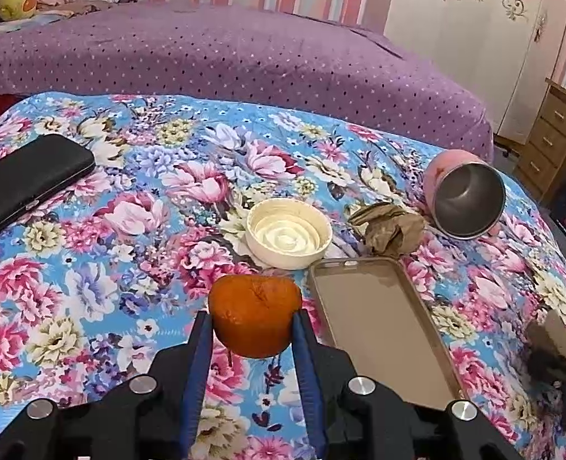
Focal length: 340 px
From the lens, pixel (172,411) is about 6.7 cm away.
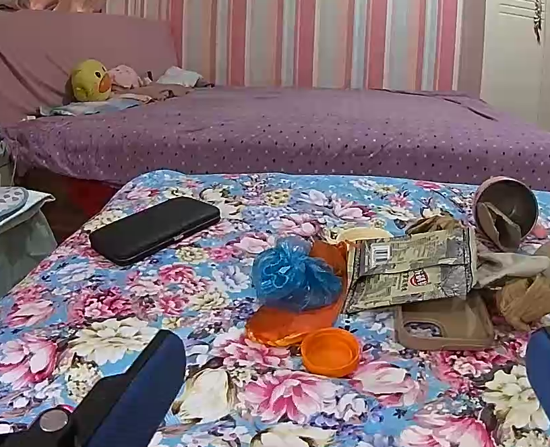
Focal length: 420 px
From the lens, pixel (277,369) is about 26.0 cm away.
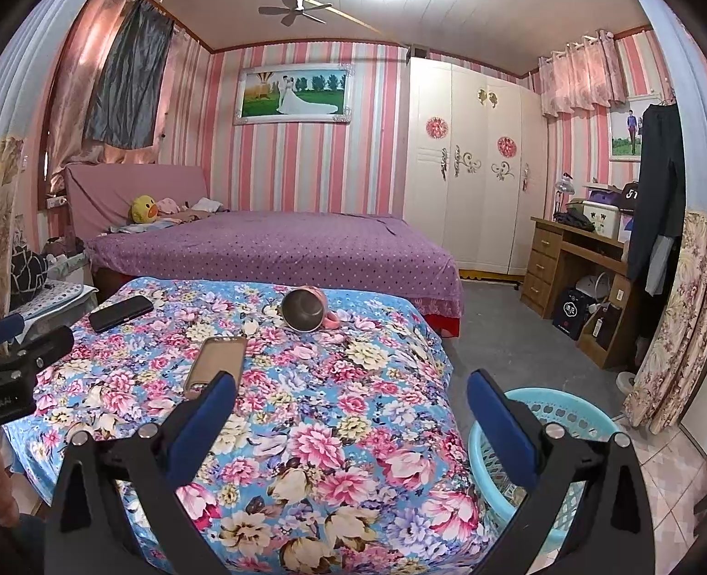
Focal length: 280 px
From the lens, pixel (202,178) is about 278.1 cm away.
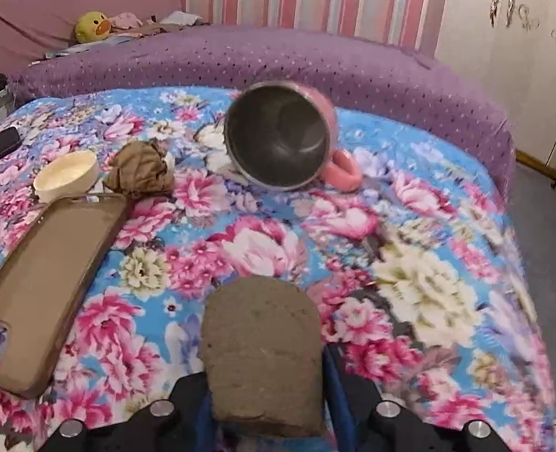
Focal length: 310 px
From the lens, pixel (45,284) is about 14.1 cm away.
